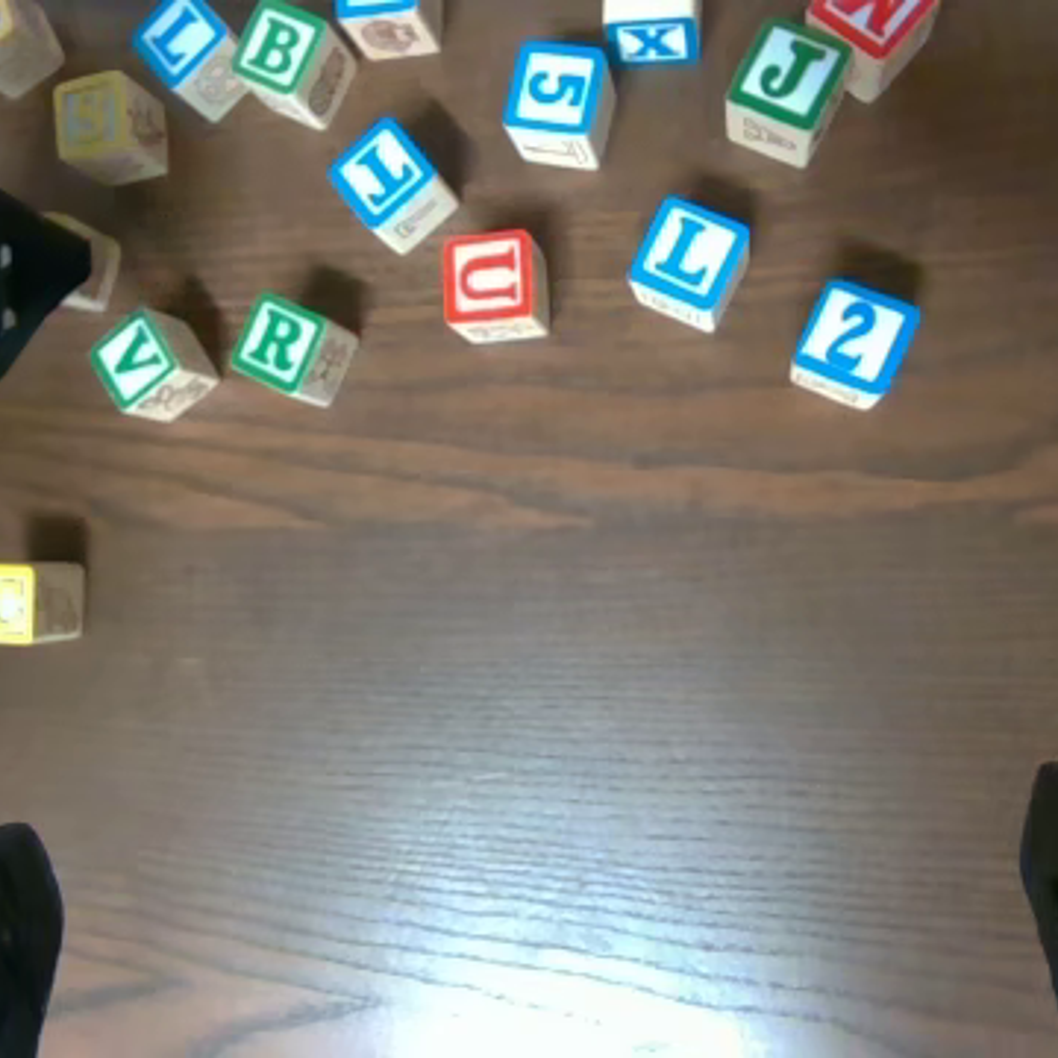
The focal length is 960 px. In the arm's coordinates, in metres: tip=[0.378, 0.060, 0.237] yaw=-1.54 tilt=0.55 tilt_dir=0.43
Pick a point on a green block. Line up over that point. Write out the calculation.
Green block: at (283, 336)
Where the gripper would land: (673, 679)
Offset right in the picture ≈ -0.132 m
Offset up in the picture ≈ 0.121 m
Picture right, in the arm's axes = (cos(yaw), sin(yaw)) = (cos(-1.54), sin(-1.54)) = (0.031, -1.000)
Picture up, in the arm's axes = (-sin(yaw), cos(yaw)) = (1.000, 0.031)
Move = offset right · picture right + offset up · picture up = -0.132 · (0.031, -1.000) + 0.121 · (1.000, 0.031) = (0.117, 0.136) m
New position = tip + move = (0.378, 0.060) + (0.117, 0.136) = (0.495, 0.196) m
Length of the move = √(0.117² + 0.136²) = 0.179 m
Lined up before the move (within 0.02 m)? 0.179 ≥ 0.02, so no
